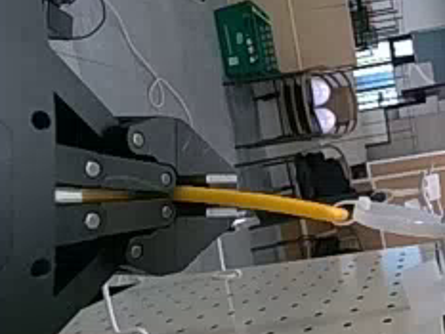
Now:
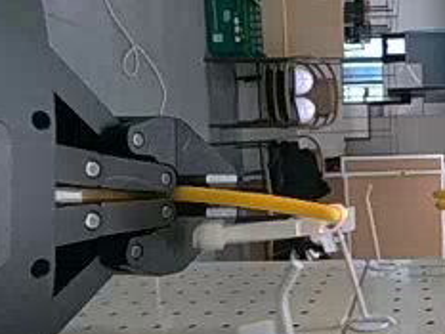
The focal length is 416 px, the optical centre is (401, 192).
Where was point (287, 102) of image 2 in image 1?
[307, 114]
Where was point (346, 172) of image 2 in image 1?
[373, 177]
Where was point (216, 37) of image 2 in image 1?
[232, 60]
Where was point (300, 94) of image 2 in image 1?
[319, 105]
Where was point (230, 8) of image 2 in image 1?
[241, 31]
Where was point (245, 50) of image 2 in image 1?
[261, 69]
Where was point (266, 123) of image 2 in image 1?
[289, 137]
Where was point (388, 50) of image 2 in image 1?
[396, 53]
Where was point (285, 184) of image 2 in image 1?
[315, 195]
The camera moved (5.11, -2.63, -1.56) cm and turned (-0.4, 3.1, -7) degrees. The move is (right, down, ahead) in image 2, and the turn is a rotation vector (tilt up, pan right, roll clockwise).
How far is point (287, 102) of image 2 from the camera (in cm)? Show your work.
Match in image 1: (307, 114)
Lens distortion: small
With the camera's turn undone = (307, 114) rotated by (0.4, -3.1, 7) degrees = (294, 98)
Disparity in x = 294 - 287 = 7 px, too small to triangulate
Depth by eye ≈ 301.4 cm
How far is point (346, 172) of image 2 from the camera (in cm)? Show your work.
Match in image 1: (373, 177)
Lens distortion: small
With the camera's turn undone = (373, 177) rotated by (0.4, -3.1, 7) degrees = (353, 169)
Disparity in x = 353 - 346 = 7 px, too small to triangulate
Depth by eye ≈ 352.4 cm
